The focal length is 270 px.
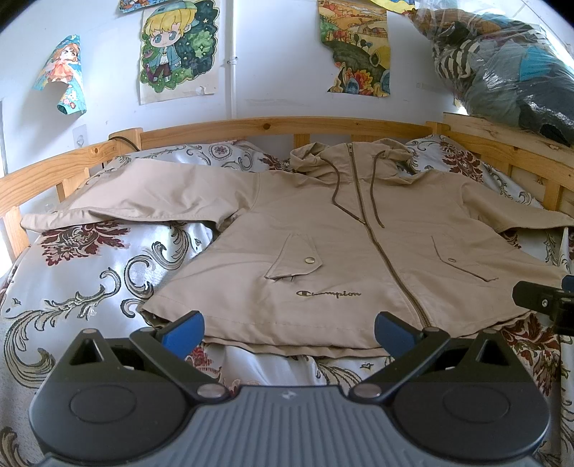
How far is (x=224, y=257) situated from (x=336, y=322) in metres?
0.18

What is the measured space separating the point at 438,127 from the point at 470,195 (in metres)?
0.42

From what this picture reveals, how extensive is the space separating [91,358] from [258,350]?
0.18 metres

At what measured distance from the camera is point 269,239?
16.53 inches

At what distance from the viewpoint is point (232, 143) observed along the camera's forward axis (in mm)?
739

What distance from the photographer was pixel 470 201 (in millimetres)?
523

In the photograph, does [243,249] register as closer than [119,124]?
Yes

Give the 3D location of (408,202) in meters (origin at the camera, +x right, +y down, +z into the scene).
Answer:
(0.268, -0.107, 0.553)

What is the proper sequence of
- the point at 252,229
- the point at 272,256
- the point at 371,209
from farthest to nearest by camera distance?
1. the point at 371,209
2. the point at 252,229
3. the point at 272,256

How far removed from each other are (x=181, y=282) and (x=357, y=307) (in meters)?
0.21

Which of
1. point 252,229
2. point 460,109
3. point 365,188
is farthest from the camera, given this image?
point 460,109

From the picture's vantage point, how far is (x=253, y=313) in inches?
10.60

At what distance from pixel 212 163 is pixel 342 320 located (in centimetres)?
53.8

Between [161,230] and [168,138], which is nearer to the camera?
[161,230]

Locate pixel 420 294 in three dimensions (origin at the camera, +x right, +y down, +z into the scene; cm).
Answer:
(15.7, 5.3, 28.8)

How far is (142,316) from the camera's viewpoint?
267 millimetres

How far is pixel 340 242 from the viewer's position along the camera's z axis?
1.379 ft

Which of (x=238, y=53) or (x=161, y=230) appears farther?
(x=238, y=53)

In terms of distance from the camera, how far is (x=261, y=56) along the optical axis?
694 millimetres

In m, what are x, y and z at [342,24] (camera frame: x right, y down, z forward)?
(0.181, -0.775, 0.658)

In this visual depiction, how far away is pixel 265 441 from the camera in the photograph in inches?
1.70

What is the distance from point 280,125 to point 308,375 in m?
0.73

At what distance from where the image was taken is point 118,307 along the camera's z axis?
0.26 metres
